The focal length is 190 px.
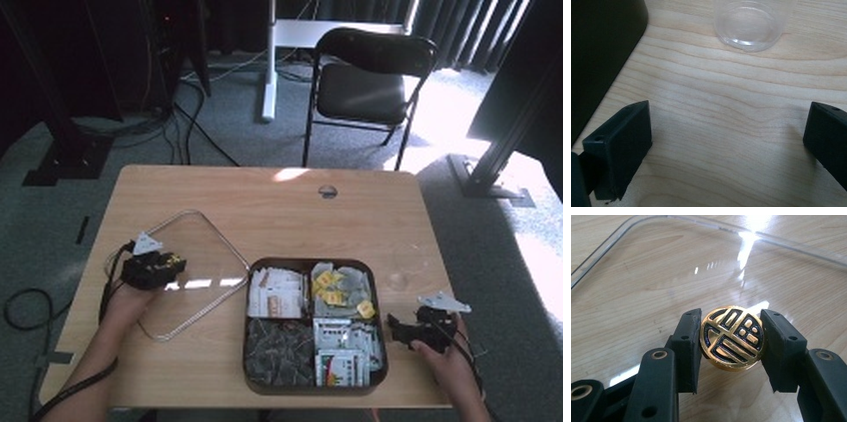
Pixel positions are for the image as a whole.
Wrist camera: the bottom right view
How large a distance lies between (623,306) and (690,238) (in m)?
0.097

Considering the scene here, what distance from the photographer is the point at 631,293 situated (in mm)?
149

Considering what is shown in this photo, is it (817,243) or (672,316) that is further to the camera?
(817,243)

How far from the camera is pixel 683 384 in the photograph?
7.7 centimetres

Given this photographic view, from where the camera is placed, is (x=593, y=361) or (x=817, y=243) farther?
(x=817, y=243)

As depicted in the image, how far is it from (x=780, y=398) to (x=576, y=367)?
0.127 meters

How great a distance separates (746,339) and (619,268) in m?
0.132

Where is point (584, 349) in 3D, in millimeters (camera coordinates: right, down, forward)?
(-82, 20, 124)

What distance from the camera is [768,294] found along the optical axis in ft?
0.506

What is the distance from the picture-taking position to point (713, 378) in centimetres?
11.6

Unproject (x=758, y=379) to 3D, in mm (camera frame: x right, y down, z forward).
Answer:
(31, 38, 117)

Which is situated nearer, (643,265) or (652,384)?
(652,384)

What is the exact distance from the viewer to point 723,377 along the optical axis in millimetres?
117

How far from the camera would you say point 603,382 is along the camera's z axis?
0.369ft

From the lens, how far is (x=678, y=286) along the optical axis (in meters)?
0.155

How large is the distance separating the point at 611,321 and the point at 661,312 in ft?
0.116

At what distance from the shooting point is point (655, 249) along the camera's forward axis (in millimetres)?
179

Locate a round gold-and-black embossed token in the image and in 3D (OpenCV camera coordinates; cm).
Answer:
(733, 340), at (1.2, 1.1, 9.0)
